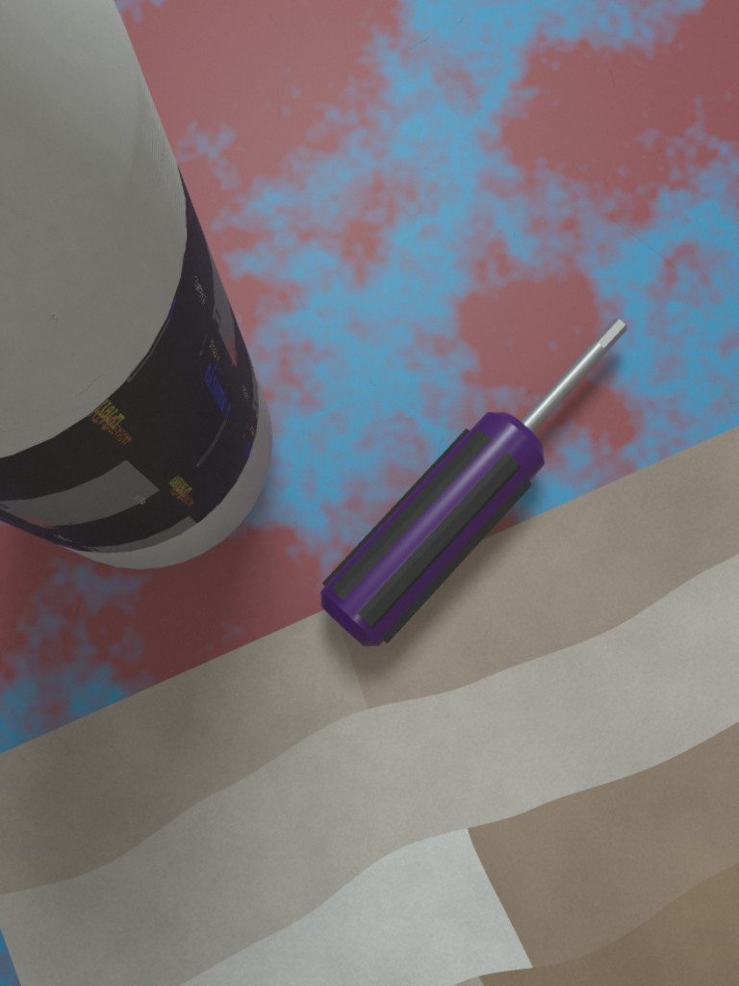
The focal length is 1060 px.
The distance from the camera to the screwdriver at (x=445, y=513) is 289 mm.
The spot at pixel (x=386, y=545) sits 288 mm from the camera.
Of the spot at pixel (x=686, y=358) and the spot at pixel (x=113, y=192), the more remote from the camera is the spot at pixel (x=686, y=358).
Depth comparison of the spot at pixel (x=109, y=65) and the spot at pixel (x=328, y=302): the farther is the spot at pixel (x=328, y=302).
